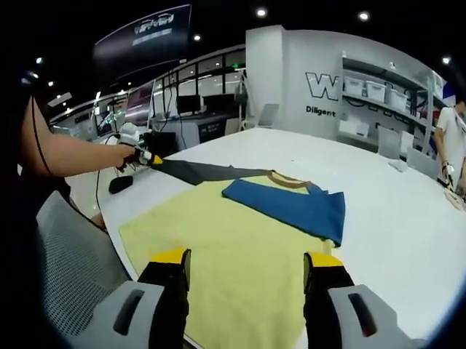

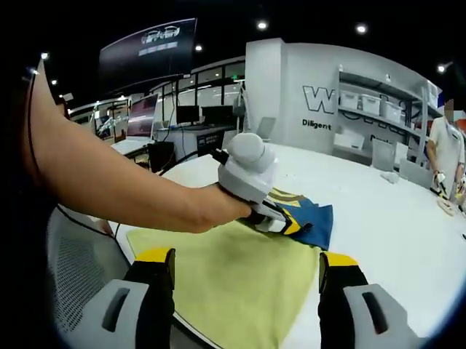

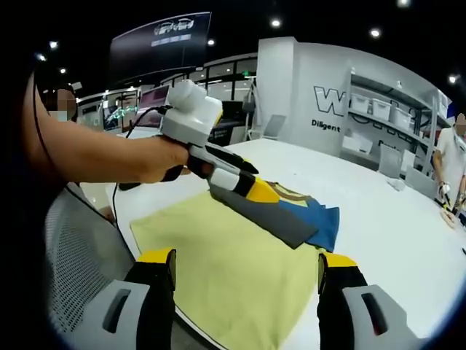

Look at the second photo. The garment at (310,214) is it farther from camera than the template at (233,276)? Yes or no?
yes
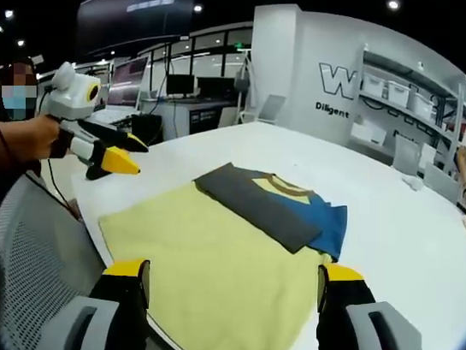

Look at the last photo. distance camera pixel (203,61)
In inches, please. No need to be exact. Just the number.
144
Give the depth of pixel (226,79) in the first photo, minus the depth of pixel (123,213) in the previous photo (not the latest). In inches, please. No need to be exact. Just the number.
114
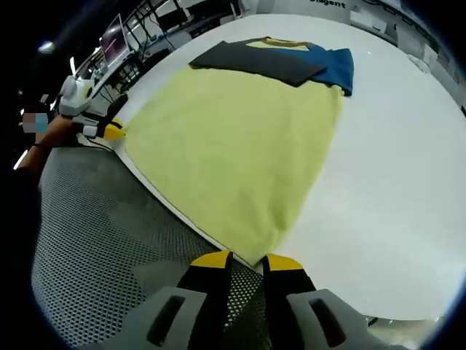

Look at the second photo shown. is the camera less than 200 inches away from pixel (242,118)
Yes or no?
yes
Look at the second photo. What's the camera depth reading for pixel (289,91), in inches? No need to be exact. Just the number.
92
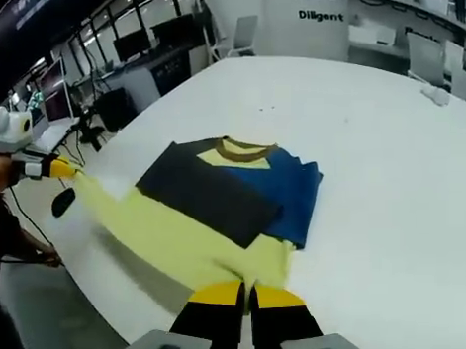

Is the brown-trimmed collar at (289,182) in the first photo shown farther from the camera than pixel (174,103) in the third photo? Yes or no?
yes
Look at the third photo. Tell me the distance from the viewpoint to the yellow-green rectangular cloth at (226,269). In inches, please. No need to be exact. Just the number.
9
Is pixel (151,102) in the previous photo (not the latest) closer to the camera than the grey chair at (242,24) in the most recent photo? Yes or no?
yes
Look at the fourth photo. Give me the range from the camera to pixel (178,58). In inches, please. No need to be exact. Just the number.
158
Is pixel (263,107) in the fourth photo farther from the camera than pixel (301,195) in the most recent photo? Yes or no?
yes
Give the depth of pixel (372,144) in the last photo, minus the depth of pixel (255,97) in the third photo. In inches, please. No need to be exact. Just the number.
-80
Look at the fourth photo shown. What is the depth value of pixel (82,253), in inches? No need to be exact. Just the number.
8
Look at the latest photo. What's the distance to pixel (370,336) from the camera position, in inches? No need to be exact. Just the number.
6
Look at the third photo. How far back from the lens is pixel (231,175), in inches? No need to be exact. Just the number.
7
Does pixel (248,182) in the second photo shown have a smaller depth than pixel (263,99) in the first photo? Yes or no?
yes
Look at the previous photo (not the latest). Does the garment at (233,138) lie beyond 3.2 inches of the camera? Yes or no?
yes
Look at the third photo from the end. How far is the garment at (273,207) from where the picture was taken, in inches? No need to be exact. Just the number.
14
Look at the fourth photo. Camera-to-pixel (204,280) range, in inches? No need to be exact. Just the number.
8
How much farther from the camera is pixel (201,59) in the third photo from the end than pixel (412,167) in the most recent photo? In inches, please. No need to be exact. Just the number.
132
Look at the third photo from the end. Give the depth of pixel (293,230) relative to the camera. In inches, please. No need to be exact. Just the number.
12
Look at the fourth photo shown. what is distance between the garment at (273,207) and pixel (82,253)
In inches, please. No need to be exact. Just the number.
15
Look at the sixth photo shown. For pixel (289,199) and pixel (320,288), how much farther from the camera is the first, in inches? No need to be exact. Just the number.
4
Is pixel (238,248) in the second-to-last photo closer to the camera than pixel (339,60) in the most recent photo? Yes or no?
yes
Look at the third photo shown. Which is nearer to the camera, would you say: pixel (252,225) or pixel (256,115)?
pixel (252,225)
